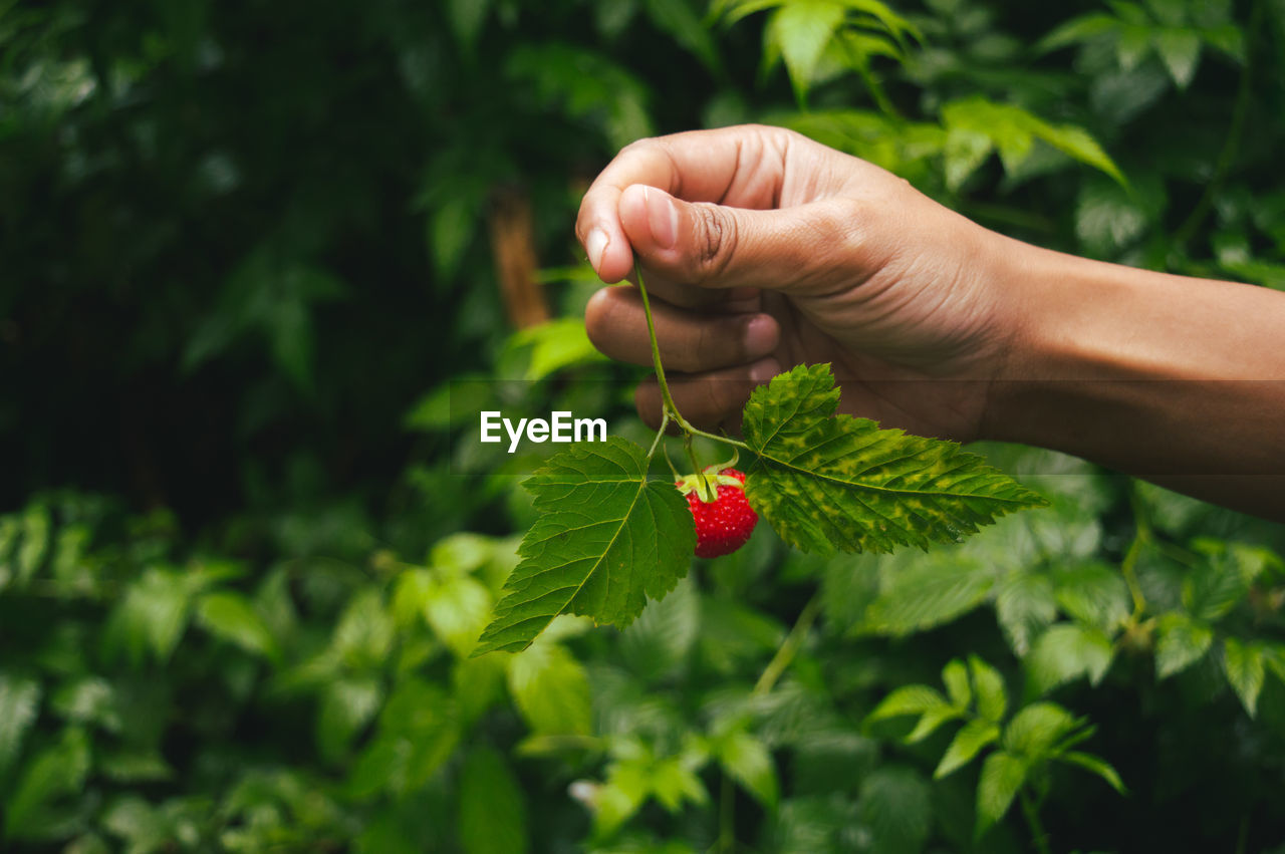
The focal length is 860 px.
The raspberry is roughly 18 mm across.
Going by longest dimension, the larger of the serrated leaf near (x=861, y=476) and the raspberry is the serrated leaf.
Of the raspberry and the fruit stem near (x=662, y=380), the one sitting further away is the raspberry.
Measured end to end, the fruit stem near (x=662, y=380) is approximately 55 mm.
